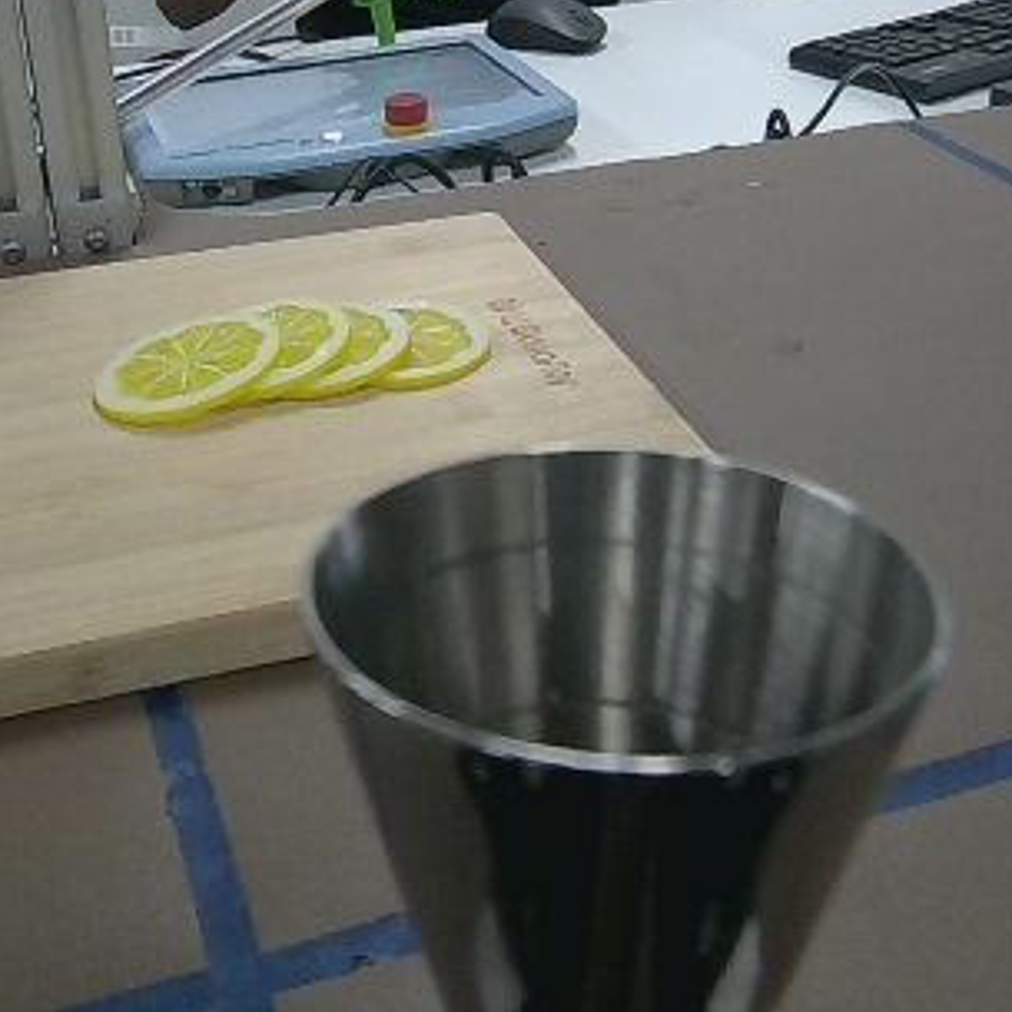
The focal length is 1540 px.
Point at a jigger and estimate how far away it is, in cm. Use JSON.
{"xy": [632, 678], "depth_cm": 14.1}
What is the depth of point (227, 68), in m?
1.154
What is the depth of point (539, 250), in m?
0.615
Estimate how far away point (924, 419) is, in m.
0.479
